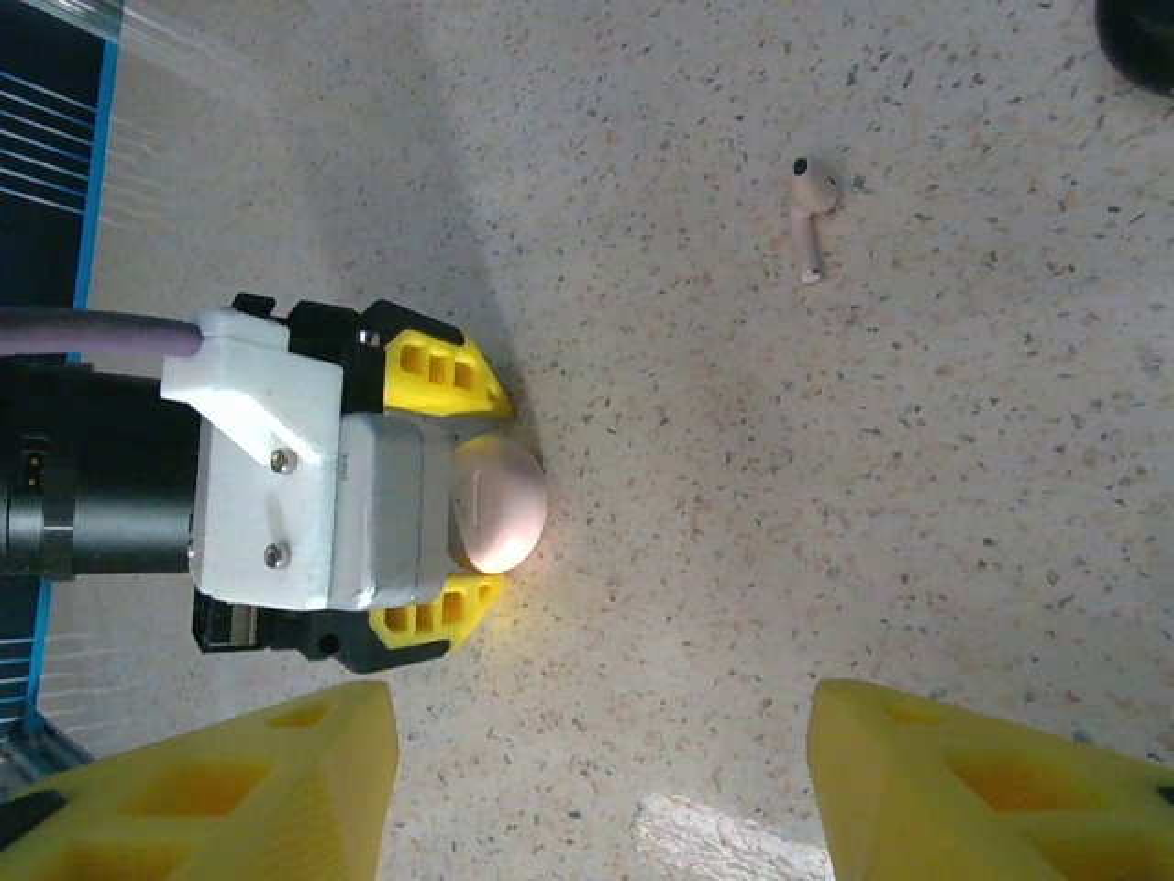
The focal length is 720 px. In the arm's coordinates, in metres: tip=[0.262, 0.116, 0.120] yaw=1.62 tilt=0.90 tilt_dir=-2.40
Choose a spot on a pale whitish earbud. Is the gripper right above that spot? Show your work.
Pale whitish earbud: at (809, 211)
Going straight down, the gripper lands at: (884, 649)
Error right in the picture ≈ -0.006 m
Error up in the picture ≈ 0.116 m
Picture right, in the arm's axes = (cos(yaw), sin(yaw)) = (cos(1.62), sin(1.62)) = (-0.049, 0.999)
Picture up, in the arm's axes = (-sin(yaw), cos(yaw)) = (-0.999, -0.049)
Move = error right · picture right + error up · picture up = -0.006 · (-0.049, 0.999) + 0.116 · (-0.999, -0.049) = (-0.116, -0.012) m
Target = tip + move = (0.262, 0.116) + (-0.116, -0.012) = (0.146, 0.104) m
Distance to move = √((-0.116)² + (-0.012)²) = 0.117 m
Lined up (within 0.02 m)? 0.117 ≥ 0.02, so no
